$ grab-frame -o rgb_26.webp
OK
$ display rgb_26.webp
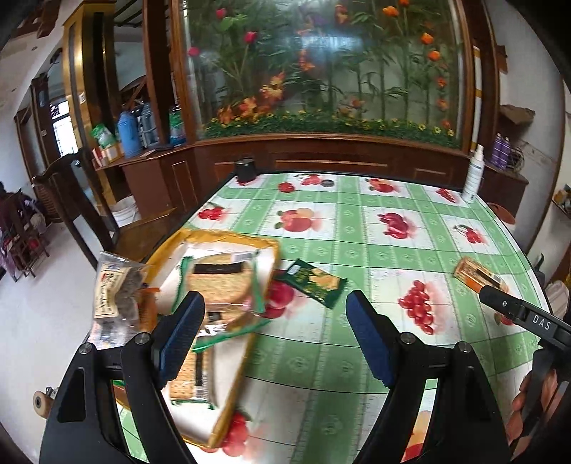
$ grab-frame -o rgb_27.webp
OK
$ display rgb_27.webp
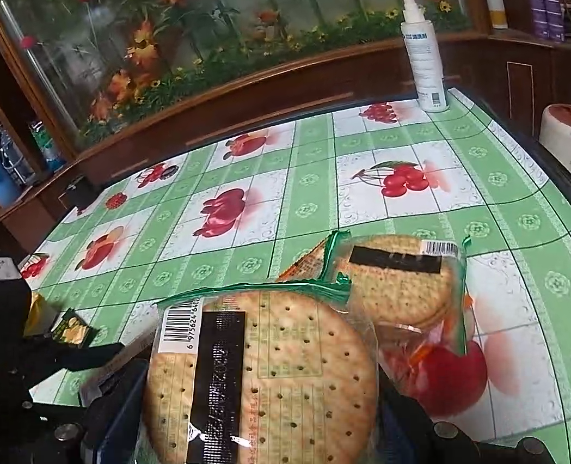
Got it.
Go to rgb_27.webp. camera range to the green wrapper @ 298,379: 9 centimeters
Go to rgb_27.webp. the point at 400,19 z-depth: 97 centimeters
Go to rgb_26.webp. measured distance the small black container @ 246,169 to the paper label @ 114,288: 49 centimeters
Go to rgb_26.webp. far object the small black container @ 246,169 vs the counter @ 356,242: The small black container
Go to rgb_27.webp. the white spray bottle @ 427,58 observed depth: 38 centimeters
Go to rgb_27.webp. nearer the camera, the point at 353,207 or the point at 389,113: The point at 353,207
